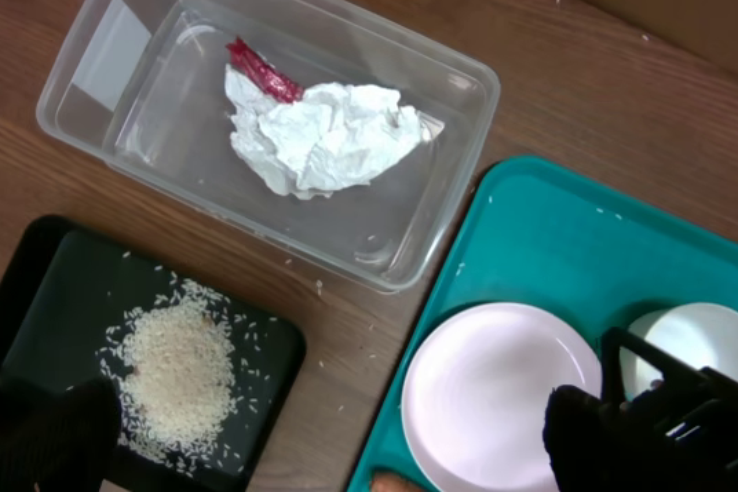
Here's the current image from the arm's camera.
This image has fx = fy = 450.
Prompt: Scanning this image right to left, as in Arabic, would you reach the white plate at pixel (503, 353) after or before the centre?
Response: Before.

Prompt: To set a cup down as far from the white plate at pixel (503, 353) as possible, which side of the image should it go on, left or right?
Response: Left.

